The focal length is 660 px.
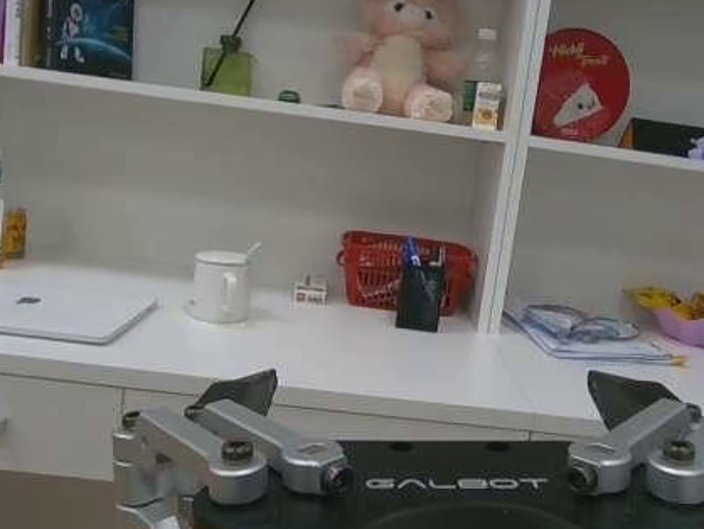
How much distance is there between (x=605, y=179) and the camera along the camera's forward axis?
1316 mm

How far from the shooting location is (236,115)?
1245mm

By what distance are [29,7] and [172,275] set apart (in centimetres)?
51.5

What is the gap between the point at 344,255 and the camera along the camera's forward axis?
1.201m

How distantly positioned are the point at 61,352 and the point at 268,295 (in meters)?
0.436

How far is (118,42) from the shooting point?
124.6cm

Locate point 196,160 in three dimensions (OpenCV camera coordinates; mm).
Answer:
(-310, -209, 1335)

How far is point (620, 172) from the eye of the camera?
131.0cm

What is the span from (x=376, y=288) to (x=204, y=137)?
0.467 metres

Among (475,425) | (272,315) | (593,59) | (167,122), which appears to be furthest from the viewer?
(167,122)

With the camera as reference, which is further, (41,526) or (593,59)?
(41,526)

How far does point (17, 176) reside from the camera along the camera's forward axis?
1354 millimetres

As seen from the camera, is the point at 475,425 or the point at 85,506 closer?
the point at 475,425

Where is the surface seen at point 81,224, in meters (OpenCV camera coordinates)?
(-0.545, -0.082, 1.369)

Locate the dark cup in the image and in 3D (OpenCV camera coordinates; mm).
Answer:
(420, 299), at (114, 57, 1097)

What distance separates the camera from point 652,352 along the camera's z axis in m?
1.085

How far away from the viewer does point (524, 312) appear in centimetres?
118.4

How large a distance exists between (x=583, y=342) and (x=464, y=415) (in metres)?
0.379
